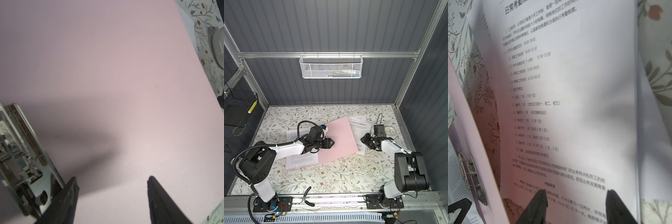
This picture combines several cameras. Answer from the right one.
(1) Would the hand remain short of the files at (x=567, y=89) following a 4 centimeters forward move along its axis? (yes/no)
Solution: yes
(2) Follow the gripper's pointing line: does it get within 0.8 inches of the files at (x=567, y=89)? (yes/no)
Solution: no
